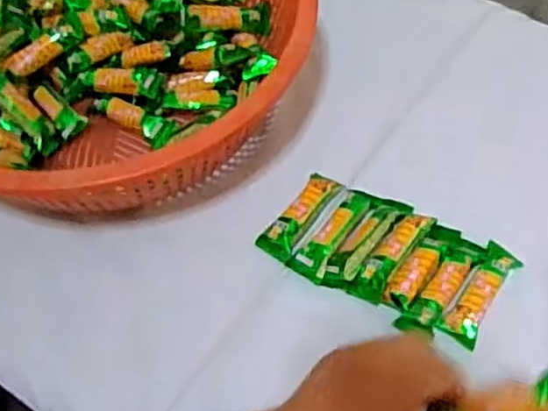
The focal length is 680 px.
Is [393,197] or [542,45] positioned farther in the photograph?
[542,45]

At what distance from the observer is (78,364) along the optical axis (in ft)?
1.74

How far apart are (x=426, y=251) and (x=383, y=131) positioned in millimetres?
141

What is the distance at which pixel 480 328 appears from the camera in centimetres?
52.0

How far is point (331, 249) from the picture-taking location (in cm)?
55.0

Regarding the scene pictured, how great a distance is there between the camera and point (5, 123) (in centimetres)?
61.4

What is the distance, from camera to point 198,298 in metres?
0.54

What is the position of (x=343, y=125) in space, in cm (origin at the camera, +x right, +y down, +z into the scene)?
(6.6, -7.6, 63.4)

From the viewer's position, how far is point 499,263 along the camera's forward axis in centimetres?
53.9

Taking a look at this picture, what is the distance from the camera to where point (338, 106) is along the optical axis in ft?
2.11

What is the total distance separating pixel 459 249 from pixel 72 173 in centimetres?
29.9

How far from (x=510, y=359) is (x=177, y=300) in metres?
0.26

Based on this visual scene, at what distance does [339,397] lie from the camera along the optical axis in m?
0.37

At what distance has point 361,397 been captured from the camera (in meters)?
0.37

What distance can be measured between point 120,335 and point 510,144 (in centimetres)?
38.2

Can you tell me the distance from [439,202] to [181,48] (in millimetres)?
282

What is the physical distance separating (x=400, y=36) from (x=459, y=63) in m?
0.07

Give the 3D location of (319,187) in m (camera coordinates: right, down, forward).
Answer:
(0.040, -0.016, 0.578)

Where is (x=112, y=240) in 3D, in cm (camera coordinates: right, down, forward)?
(-13.0, 2.7, 57.2)
